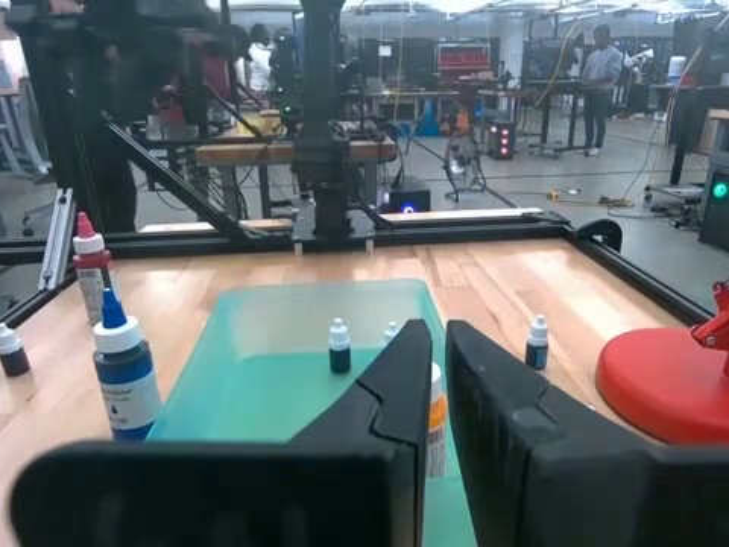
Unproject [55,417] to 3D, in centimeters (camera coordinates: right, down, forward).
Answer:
(-24.3, 11.3, 39.7)

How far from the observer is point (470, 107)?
406.0cm

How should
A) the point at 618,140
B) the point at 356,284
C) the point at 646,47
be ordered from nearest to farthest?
the point at 356,284 → the point at 646,47 → the point at 618,140

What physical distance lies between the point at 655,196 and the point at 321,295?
14.198 feet

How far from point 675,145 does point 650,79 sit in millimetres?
610

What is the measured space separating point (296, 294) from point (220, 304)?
0.222 ft

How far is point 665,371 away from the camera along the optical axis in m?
0.38

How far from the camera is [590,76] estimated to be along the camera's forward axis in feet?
13.80

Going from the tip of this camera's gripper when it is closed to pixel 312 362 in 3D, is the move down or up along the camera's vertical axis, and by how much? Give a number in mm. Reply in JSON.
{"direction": "down", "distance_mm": 64}

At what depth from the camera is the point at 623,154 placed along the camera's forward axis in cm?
435.5

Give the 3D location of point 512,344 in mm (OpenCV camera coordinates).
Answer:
(146, 69, 478)

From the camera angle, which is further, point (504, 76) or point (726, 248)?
point (504, 76)

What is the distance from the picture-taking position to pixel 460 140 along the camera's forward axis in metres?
4.13

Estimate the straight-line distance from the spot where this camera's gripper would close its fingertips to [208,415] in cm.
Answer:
30.7

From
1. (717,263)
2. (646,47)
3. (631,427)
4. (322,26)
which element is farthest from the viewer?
(646,47)

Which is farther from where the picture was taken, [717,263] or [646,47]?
[646,47]

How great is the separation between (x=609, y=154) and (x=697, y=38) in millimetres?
1100

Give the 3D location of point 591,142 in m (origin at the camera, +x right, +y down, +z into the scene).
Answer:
(2.079, -1.202, 4.384)

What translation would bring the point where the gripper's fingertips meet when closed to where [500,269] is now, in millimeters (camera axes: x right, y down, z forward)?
(170, -24, 556)

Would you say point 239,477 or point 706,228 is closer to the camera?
point 239,477

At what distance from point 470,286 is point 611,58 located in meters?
4.44

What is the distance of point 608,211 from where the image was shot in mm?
3941

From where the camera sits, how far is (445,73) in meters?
3.95

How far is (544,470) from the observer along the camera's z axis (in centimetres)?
5.6

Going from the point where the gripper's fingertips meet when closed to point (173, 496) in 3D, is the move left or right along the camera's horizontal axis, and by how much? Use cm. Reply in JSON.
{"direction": "left", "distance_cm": 3.0}

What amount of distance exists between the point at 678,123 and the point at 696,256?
1.40 m

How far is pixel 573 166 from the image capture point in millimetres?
4402
